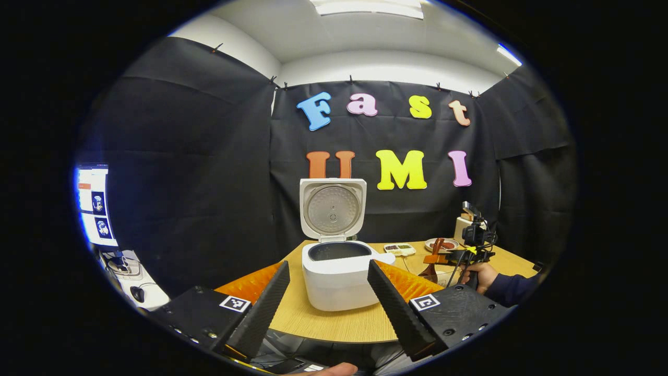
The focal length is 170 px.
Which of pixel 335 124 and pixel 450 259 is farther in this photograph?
pixel 335 124

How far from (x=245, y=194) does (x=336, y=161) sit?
615 mm

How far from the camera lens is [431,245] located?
0.727 metres

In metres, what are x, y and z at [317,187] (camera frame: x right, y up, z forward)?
(-0.049, 0.009, 0.523)

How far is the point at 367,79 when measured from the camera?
3.464 ft

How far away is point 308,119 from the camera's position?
1.091 metres

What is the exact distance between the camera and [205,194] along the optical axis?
62.2 centimetres

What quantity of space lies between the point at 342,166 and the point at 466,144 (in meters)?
0.991

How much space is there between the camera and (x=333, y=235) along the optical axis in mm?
570

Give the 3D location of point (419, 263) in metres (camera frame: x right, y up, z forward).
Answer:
(0.368, -0.357, 0.574)

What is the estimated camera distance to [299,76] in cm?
151.7

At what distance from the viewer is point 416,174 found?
1.001 meters

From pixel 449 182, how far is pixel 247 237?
135.6cm

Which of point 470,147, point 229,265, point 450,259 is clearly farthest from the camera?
point 470,147

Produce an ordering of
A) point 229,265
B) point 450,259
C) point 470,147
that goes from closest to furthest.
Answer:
point 450,259, point 229,265, point 470,147

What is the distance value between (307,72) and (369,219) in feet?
6.433

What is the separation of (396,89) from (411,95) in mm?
130

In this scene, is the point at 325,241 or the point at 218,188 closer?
the point at 325,241

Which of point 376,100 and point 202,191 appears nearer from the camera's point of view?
point 202,191

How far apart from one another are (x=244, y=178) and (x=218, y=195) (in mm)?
201

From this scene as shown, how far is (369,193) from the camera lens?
103.8 cm

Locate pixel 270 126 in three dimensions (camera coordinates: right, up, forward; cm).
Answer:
(-44.4, 50.9, 103.6)

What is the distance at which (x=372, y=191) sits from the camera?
3.401 feet
